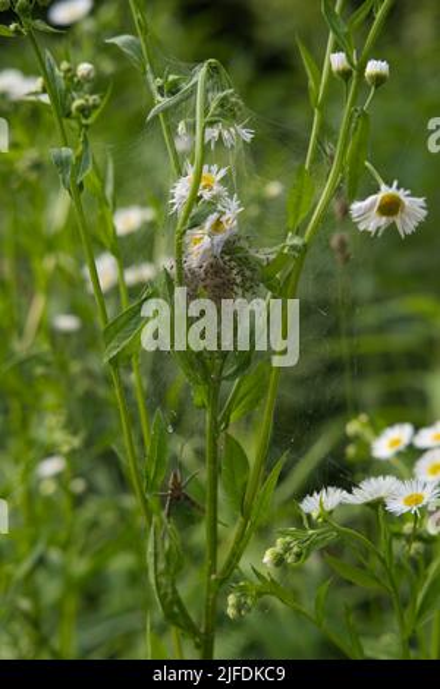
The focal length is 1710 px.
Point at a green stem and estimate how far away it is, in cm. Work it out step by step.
Pixel: (99, 296)
Opposite edges: (28, 28), (147, 521)
Size in pixels = sqrt((147 - 28)**2 + (521 - 28)**2) = 507 px
Real size ~ 13.6 cm
Depth = focal length * real size / size in pixels = 1710 * 13.6 / 507 = 45.9 cm
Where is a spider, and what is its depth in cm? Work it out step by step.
Pixel: (178, 493)
Opposite edges: (169, 518), (178, 466)
Size in pixels = sqrt((178 - 169)**2 + (518 - 466)**2) = 53 px
Real size ~ 1.3 cm
Depth = focal length * real size / size in pixels = 1710 * 1.3 / 53 = 41.9 cm
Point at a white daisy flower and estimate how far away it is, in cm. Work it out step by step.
Pixel: (389, 211)
Opposite edges: (351, 214), (426, 208)
Size in pixels = sqrt((426 - 351)**2 + (214 - 208)**2) = 75 px
Real size ~ 1.8 cm
Depth = focal length * real size / size in pixels = 1710 * 1.8 / 75 = 41.0 cm
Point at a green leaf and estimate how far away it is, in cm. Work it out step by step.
Pixel: (167, 579)
Opposite edges: (154, 519), (197, 642)
Size in pixels = sqrt((197 - 154)**2 + (642 - 519)**2) = 130 px
Real size ~ 3.2 cm
Depth = focal length * real size / size in pixels = 1710 * 3.2 / 130 = 42.1 cm
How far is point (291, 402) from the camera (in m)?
0.47
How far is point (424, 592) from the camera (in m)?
0.45
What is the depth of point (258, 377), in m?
0.43
